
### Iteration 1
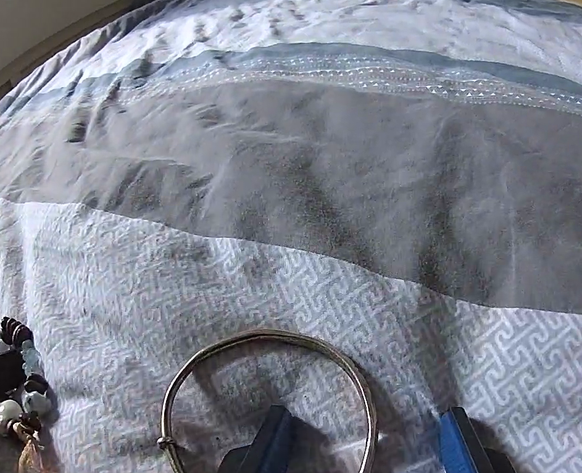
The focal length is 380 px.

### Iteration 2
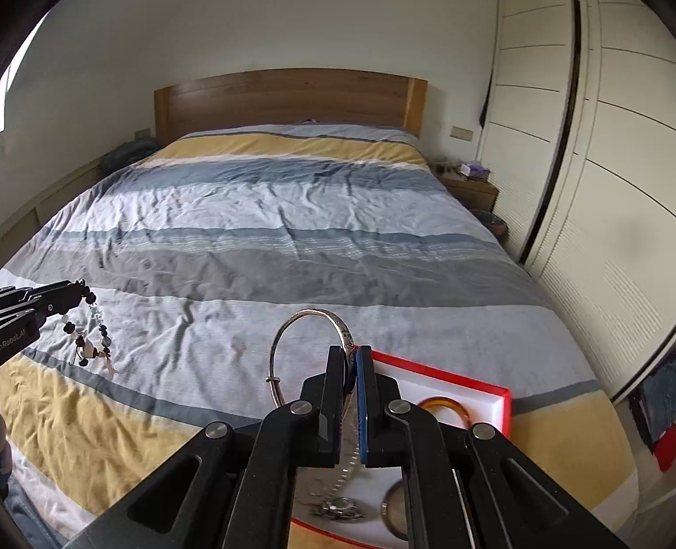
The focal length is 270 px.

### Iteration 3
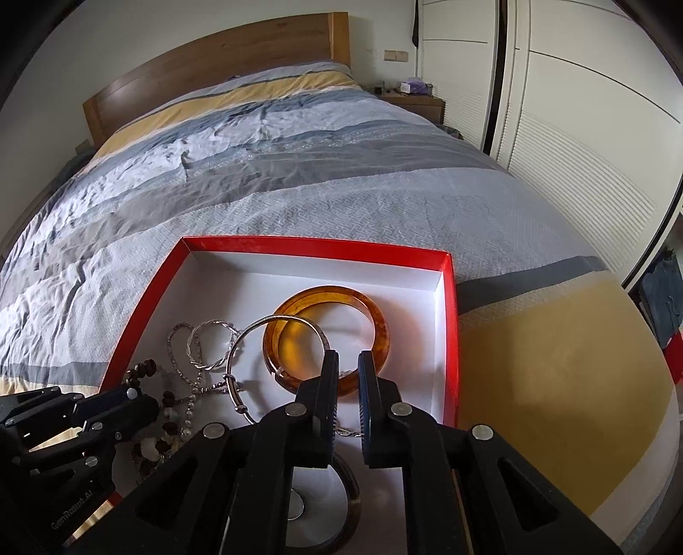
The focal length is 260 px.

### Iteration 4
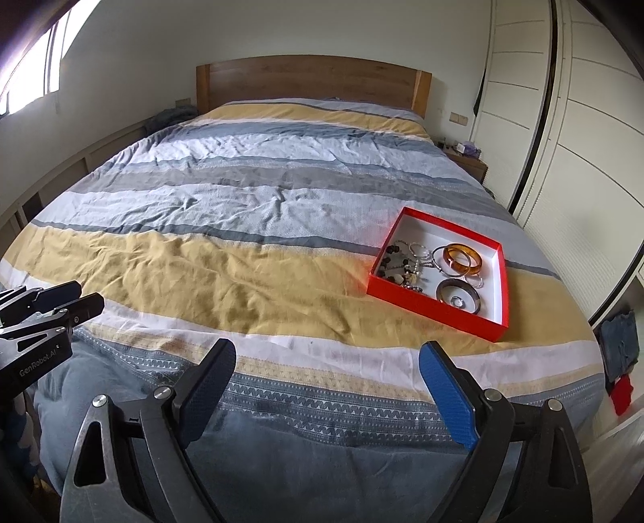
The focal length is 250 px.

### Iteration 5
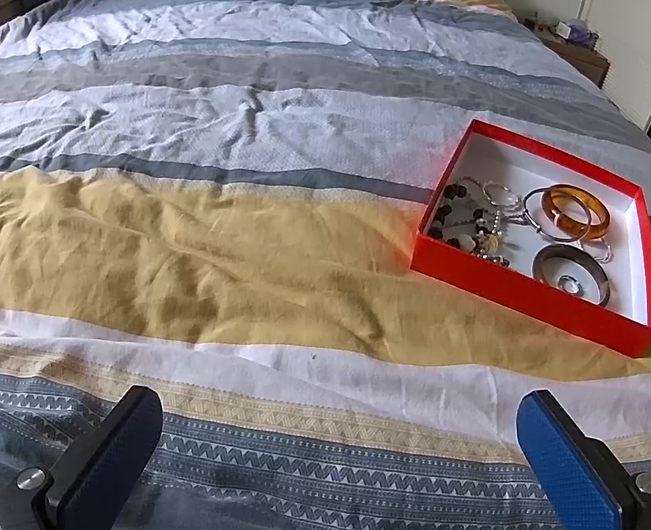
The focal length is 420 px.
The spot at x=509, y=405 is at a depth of 8.8 inches.
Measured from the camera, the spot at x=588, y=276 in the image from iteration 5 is 12.5 inches away.
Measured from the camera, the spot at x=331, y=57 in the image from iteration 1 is 11.6 inches away.
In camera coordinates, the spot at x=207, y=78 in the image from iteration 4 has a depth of 53.5 inches.
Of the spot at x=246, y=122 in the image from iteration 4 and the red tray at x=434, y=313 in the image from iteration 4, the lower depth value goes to the red tray at x=434, y=313 in the image from iteration 4.
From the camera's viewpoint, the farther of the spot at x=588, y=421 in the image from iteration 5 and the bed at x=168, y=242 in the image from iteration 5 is the bed at x=168, y=242 in the image from iteration 5.
